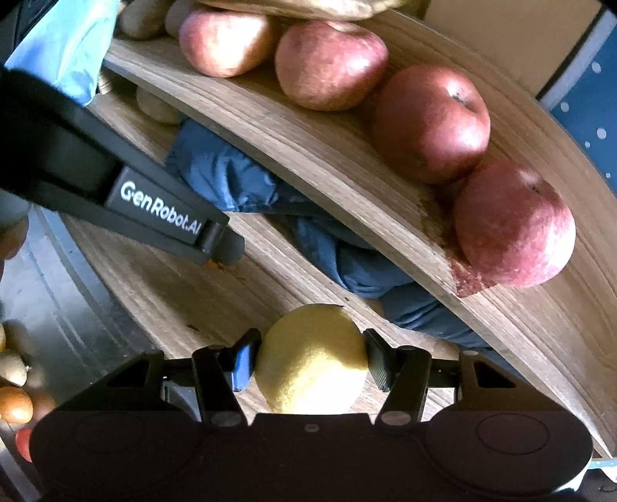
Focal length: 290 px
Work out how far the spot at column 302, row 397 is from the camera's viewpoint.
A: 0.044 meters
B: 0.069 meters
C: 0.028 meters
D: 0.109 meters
D
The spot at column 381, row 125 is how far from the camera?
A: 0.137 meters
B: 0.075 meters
A
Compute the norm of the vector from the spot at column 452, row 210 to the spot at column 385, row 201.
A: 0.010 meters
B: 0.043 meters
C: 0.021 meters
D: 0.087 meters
B
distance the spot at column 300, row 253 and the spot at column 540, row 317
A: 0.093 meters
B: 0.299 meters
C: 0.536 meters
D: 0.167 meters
D
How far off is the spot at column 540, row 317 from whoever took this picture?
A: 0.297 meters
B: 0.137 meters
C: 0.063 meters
B
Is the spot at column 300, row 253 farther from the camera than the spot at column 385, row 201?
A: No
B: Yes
B
